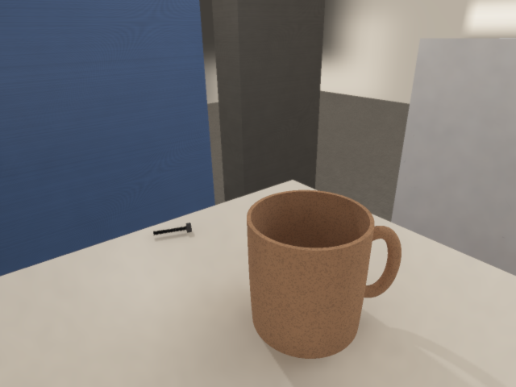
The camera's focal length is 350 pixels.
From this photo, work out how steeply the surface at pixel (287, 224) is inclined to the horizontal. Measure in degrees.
90
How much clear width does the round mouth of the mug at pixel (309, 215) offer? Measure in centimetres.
8.4
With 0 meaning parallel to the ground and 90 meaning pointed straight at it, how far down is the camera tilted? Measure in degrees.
25
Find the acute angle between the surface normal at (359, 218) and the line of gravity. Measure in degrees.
90
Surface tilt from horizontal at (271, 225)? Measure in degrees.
90
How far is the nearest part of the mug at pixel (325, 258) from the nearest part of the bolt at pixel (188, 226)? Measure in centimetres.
13.3
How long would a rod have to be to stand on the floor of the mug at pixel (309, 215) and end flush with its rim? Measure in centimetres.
8.8
